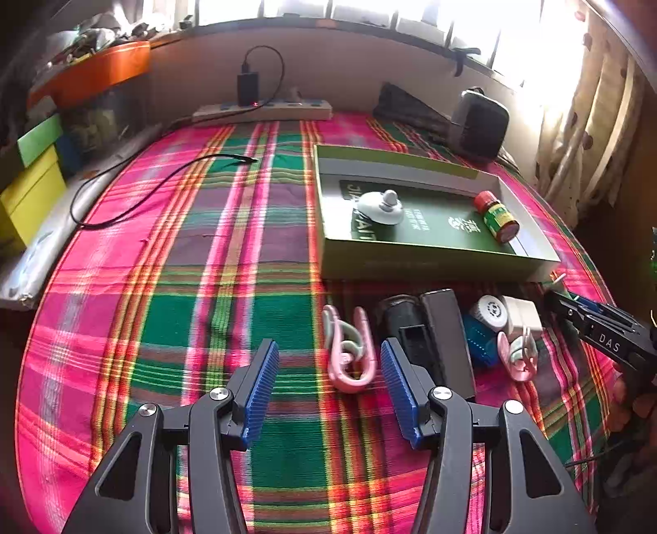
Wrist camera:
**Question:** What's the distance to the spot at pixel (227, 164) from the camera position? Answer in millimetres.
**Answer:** 258

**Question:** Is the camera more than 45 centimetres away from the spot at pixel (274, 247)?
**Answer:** no

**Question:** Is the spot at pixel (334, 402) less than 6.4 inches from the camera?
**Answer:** yes

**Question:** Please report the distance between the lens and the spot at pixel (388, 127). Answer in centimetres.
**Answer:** 41.9

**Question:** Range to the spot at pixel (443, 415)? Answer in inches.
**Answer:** 2.6

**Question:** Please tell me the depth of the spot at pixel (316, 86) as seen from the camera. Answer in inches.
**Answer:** 16.7

